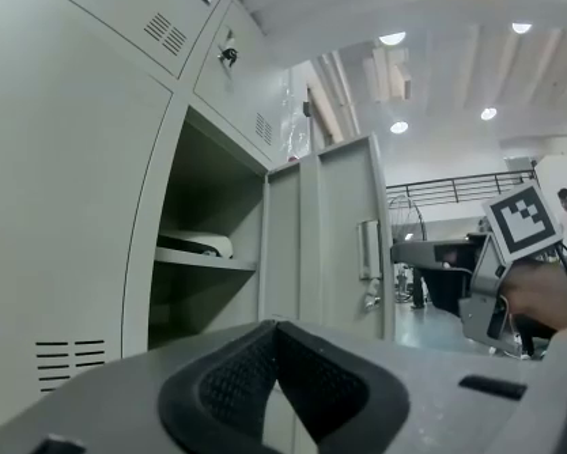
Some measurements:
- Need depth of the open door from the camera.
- About 14.1 inches
